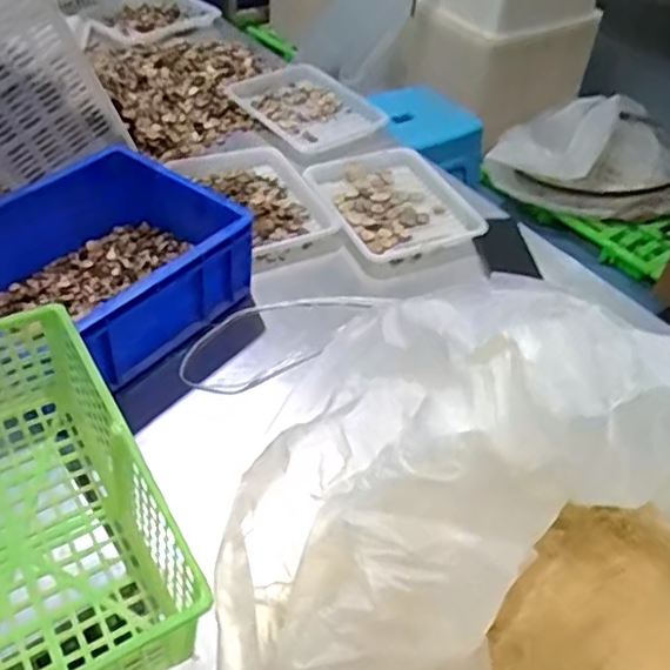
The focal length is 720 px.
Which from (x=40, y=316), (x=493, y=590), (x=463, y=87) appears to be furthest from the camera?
(x=463, y=87)

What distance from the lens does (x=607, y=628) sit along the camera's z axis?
632mm

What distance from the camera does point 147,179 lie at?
3.164 feet

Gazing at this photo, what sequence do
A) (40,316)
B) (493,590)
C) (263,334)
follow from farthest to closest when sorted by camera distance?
(263,334)
(40,316)
(493,590)

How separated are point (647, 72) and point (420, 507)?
2.307 m

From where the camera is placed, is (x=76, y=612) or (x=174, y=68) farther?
(x=174, y=68)

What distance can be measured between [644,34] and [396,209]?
5.466ft

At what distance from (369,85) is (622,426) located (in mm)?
2103

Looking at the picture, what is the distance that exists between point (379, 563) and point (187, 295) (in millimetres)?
513

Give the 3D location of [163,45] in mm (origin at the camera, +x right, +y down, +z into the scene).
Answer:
(-341, -578, 1429)

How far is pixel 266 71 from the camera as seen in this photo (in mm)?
1388

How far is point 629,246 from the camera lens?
208.6 cm

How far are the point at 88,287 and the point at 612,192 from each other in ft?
5.597

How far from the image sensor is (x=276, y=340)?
2.954ft

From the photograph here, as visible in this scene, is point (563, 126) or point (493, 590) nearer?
point (493, 590)

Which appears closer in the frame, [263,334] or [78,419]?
[78,419]

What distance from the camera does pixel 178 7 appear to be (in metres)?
1.522

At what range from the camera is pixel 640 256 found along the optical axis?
2076 mm

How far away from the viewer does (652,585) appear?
0.653 m

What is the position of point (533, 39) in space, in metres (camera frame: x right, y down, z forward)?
(0.579, -0.865, 2.096)

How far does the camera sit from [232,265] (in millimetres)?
888

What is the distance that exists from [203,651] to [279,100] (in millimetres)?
964

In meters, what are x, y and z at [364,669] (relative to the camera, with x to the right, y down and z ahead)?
(0.018, 0.201, 0.430)
